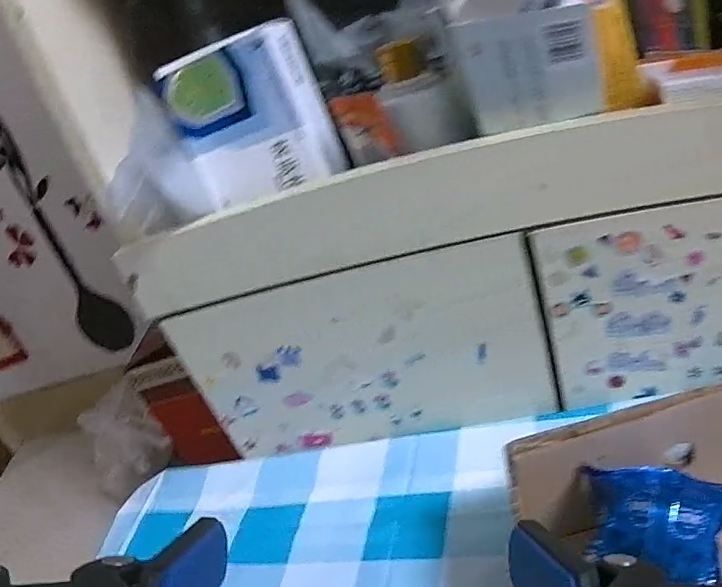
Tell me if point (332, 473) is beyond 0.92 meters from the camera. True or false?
false
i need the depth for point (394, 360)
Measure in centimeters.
41.8 centimeters
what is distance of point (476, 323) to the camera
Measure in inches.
15.4 inches
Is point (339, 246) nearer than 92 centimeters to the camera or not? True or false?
true
